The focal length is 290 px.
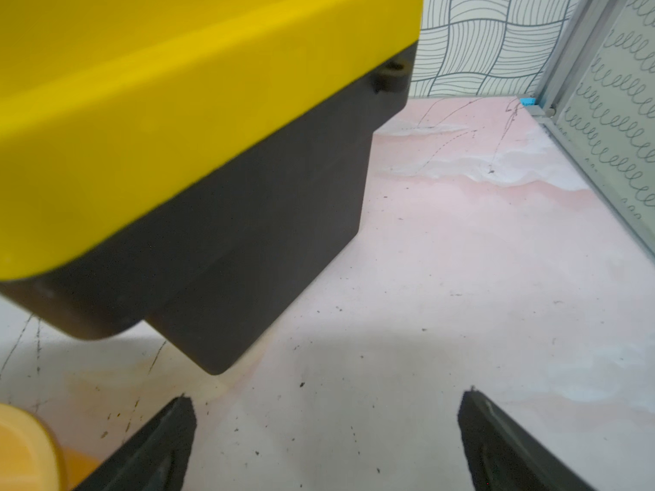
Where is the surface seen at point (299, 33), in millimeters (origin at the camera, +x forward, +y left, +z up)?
(80, 8, 55)

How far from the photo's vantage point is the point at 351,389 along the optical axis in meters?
0.167

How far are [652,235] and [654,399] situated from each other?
0.212 m

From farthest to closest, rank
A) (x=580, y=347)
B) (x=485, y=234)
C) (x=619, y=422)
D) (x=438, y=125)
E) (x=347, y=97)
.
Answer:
(x=438, y=125) > (x=485, y=234) > (x=580, y=347) > (x=619, y=422) > (x=347, y=97)

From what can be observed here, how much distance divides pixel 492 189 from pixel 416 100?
0.563 ft

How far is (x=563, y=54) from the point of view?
37.4cm

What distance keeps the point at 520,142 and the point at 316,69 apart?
31.5 cm

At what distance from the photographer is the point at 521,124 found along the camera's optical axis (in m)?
0.340

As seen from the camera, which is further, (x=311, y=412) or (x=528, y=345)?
(x=528, y=345)

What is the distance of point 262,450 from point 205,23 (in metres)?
0.170

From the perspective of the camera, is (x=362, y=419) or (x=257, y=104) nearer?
(x=257, y=104)

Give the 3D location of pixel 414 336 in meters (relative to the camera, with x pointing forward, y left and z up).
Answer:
(0.186, -0.055, -0.054)

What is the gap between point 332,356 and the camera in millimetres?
179

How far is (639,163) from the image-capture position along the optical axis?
310 mm

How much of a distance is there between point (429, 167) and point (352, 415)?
223mm

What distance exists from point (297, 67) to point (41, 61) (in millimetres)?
57

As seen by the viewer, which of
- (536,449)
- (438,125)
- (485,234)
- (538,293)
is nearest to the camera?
(536,449)

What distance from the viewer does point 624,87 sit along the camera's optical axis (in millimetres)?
325

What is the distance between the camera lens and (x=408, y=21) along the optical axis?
0.386 feet

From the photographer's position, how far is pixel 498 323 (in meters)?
0.191

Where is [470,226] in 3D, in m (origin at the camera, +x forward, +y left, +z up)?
(0.241, -0.118, 0.015)

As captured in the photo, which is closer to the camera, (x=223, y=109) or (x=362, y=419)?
(x=223, y=109)

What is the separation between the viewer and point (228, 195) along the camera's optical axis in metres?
0.085
